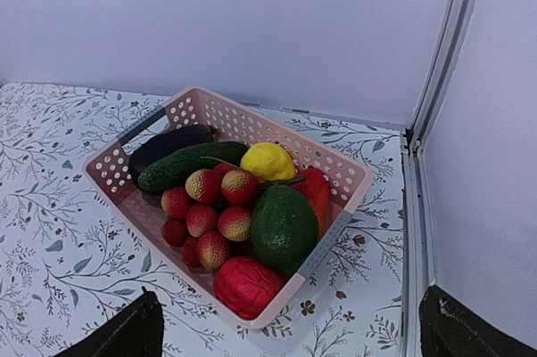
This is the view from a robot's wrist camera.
To drag the grey handle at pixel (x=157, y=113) toward the centre of the photo, which way should it be pulled, right or left?
A: right B: left
-> A
If something struck the grey handle on its left as seen in the photo, would the grey handle move toward the edge or the middle of the frame?
A: the middle B: the edge
-> A
